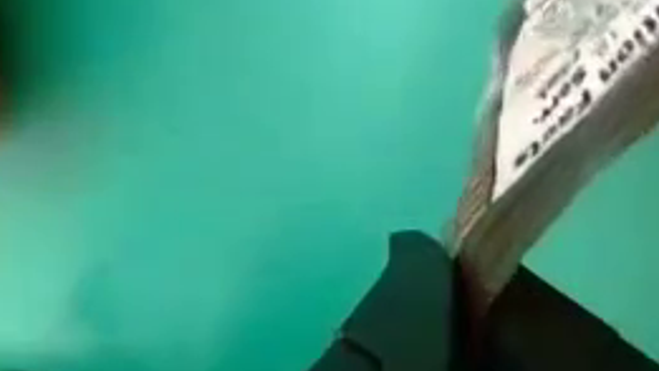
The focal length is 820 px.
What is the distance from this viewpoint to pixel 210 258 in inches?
12.61

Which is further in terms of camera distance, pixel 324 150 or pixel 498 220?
pixel 324 150

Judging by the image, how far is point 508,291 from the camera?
0.085 m

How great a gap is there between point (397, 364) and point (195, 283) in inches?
10.57

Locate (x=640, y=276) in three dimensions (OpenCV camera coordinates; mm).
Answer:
(102, 30, 265)

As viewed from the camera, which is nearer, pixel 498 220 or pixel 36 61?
pixel 498 220

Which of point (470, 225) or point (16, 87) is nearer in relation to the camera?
point (470, 225)

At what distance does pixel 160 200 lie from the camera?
1.020 ft

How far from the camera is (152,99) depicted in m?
0.285

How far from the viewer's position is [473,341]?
0.278 ft

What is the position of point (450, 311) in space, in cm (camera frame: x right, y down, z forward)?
(1.2, 1.2, 8.1)

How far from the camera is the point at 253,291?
32.3 centimetres

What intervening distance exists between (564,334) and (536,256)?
204 millimetres

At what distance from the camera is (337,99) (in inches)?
10.30

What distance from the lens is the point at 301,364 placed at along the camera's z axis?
0.339 meters

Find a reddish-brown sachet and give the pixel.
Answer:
[640,26]

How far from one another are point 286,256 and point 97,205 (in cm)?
7.8
